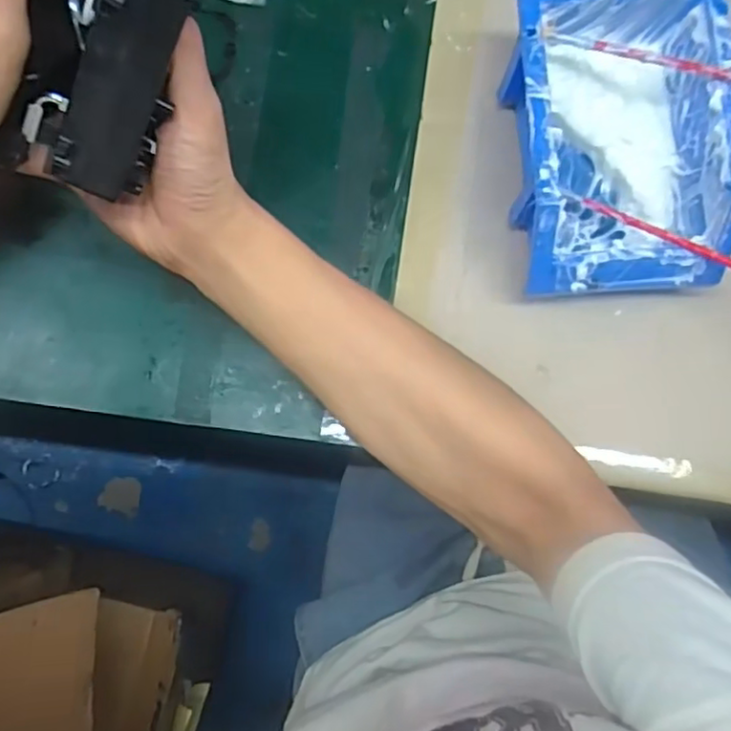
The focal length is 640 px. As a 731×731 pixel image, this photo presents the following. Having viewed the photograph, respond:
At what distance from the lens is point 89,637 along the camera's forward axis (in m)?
0.477

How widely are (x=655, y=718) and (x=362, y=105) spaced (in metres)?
0.403

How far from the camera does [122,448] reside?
115.1 centimetres

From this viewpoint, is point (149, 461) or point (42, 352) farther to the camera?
point (149, 461)

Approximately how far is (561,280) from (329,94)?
21.4 cm

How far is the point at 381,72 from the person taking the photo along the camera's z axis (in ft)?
1.531

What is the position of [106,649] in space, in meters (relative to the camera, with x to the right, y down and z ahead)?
(-0.254, 0.277, 0.614)

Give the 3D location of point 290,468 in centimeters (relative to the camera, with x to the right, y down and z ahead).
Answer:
(-13.5, 18.3, 112.8)

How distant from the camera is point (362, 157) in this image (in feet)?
1.489

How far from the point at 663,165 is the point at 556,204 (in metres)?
0.108

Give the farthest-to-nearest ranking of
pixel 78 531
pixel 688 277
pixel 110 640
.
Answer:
pixel 78 531
pixel 110 640
pixel 688 277

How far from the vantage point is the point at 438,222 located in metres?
0.446

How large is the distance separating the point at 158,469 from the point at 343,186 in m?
0.832

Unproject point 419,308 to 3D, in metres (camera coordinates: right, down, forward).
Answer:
(0.037, -0.039, 0.434)

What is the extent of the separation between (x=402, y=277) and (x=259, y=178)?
0.405 feet

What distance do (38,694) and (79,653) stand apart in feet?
0.120

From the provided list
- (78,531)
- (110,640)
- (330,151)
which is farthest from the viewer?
(78,531)

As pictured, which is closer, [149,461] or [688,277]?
[688,277]

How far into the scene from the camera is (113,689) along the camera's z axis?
24.05 inches

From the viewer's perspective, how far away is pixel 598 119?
42.9 centimetres

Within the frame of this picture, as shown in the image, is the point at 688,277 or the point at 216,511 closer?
the point at 688,277

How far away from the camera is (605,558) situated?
283mm

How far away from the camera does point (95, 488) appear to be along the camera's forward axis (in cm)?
111.4
